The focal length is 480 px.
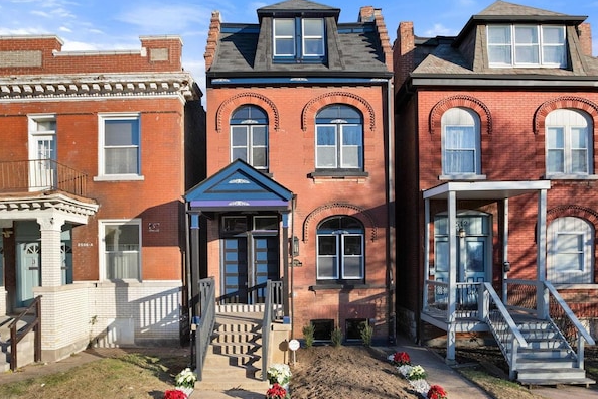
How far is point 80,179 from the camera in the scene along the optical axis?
13469mm

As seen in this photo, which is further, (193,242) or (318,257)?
(318,257)

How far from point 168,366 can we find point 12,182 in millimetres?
7168

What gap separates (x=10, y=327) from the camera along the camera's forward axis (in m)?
11.0

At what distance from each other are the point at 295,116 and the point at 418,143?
11.7 ft

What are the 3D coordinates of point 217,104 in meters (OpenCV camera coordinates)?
(-2.31, -2.71, 13.56)

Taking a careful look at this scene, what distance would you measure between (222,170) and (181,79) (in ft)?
12.2

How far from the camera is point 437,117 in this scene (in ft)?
44.4

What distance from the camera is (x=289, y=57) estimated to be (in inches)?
551

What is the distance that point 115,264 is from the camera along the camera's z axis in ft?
44.3

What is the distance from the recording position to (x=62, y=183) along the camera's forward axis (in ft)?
43.9

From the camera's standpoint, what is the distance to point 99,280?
13.3 m

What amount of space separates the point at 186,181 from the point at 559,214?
10840 millimetres

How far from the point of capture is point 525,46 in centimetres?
1405

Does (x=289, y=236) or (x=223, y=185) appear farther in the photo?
(x=289, y=236)

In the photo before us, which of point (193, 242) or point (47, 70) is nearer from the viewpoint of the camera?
point (193, 242)

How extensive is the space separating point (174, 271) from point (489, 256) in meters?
8.86

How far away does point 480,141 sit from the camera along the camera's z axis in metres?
13.7

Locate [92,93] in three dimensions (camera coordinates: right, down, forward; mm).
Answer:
(-5840, -2999, 13450)

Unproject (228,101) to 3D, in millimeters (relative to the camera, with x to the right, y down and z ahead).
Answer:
(-2024, -2799, 13577)

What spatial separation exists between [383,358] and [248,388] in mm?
3670
